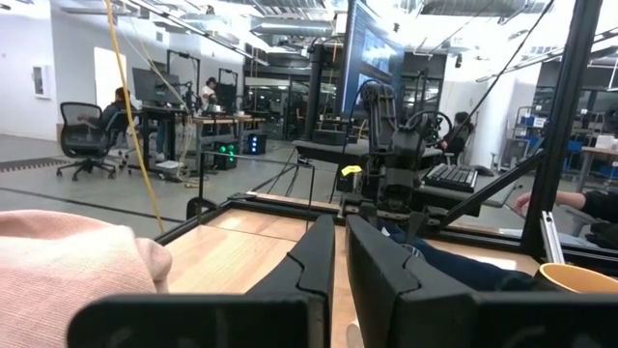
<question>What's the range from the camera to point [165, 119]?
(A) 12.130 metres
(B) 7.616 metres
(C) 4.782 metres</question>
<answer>C</answer>
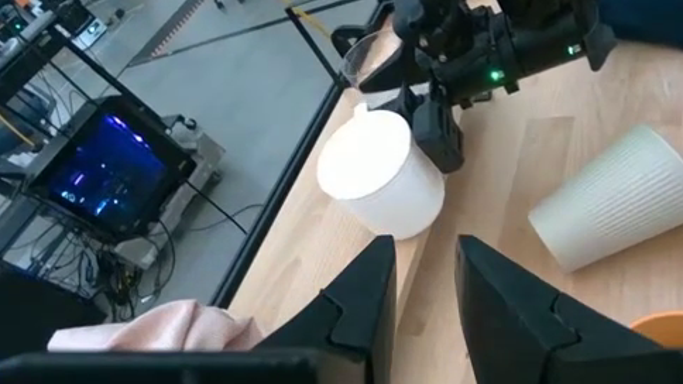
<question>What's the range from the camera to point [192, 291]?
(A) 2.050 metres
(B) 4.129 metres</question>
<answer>A</answer>
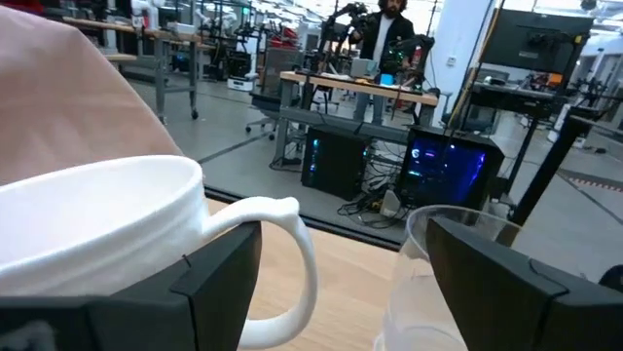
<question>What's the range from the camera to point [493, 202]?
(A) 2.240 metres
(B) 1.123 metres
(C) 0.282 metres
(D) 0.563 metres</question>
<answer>A</answer>
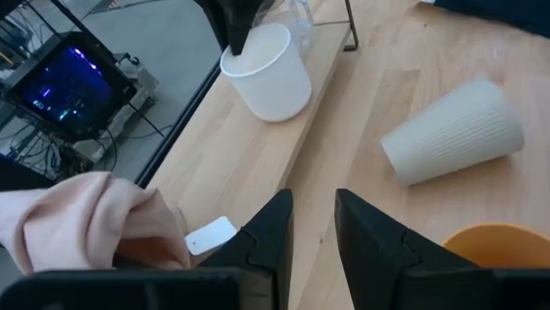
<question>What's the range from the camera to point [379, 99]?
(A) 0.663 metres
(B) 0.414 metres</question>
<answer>B</answer>
